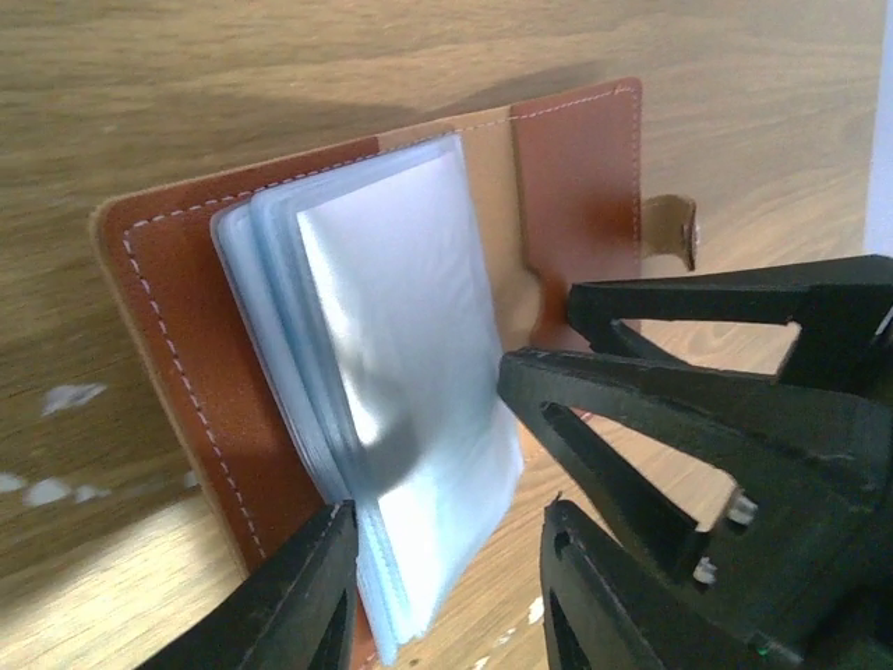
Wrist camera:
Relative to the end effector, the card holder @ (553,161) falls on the right.
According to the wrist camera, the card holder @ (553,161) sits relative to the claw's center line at five centimetres up.
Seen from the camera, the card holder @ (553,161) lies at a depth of fifteen centimetres.
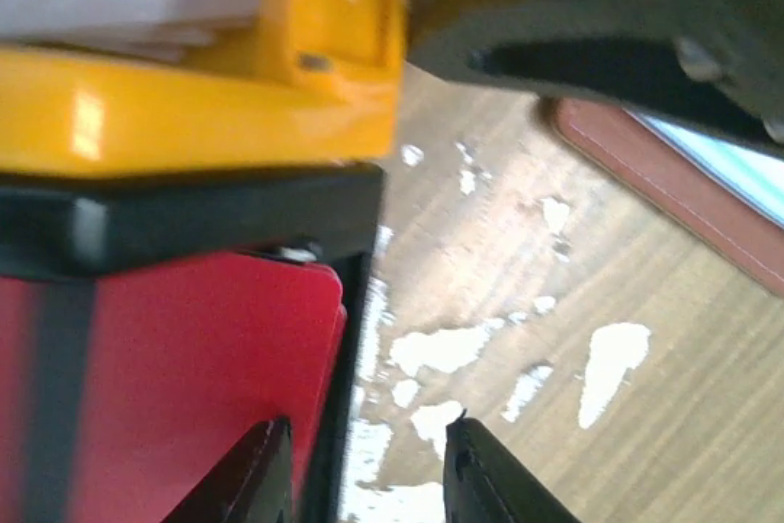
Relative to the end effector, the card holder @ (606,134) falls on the right.
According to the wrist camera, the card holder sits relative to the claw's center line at four centimetres up.
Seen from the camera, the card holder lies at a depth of fourteen centimetres.
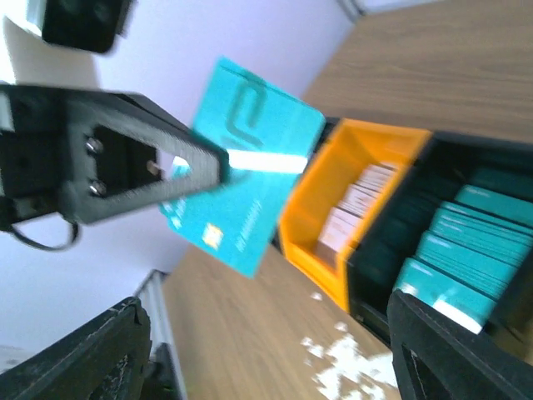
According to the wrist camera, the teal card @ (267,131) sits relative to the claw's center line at four centimetres up.
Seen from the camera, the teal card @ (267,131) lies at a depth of fourteen centimetres.
